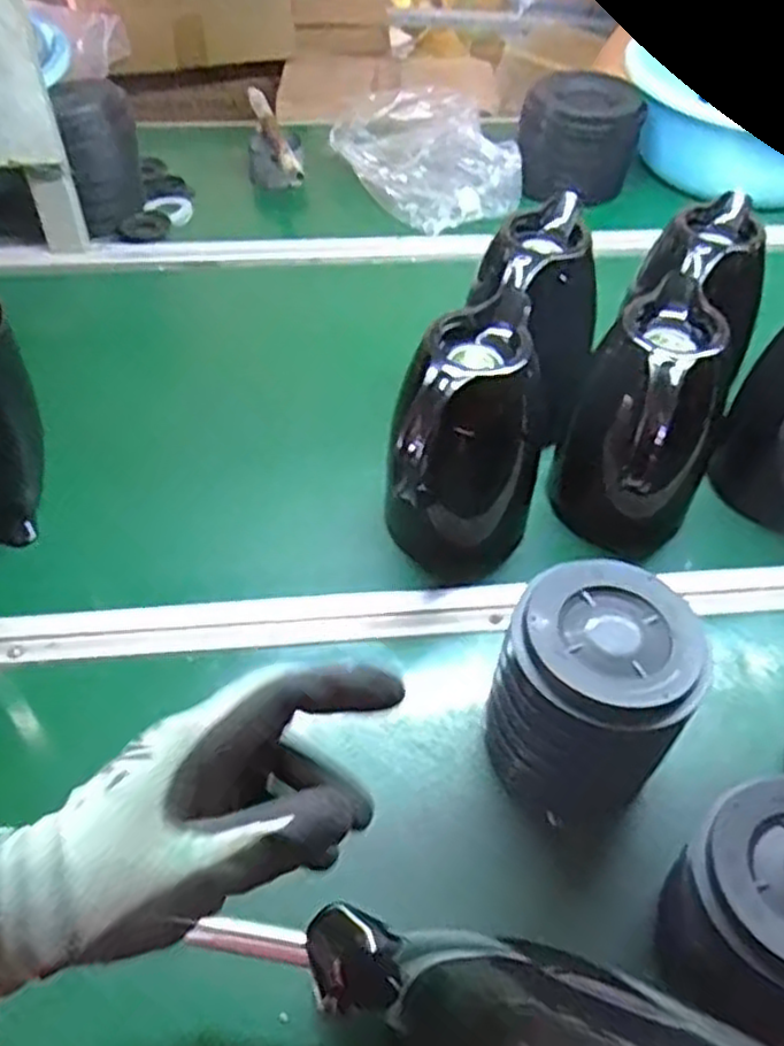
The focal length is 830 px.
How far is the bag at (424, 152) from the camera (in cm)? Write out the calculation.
Opposite edges: (330, 146), (518, 147)
True size ≈ 25.5 cm
Size in the image = sqrt((518 - 330)^2 + (147 - 146)^2) = 188 px
Depth = focal length * true size / size in the image = 830 * 25.5 / 188 = 112.6 cm
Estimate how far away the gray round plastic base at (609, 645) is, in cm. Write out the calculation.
Opposite edges: (513, 645), (709, 645)
True size ≈ 12.3 cm
Size in the image = 709 - 513 = 196 px
Depth = focal length * true size / size in the image = 830 * 12.3 / 196 = 52.1 cm
